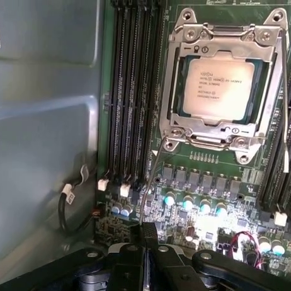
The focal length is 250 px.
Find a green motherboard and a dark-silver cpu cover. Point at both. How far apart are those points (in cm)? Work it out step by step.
Green motherboard: pixel (173, 165), depth: about 20.3 cm
Dark-silver cpu cover: pixel (217, 123), depth: about 17.7 cm
Difference in the image plane: about 4.1 cm
Depth difference = 20.3 - 17.7 = 2.6 cm
Total distance = sqrt(difference in the image plane^2 + depth difference^2) = sqrt(4.1^2 + 2.6^2) = 4.9 cm
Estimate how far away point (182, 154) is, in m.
0.198
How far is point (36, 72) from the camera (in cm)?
13.4
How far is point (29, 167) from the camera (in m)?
0.149
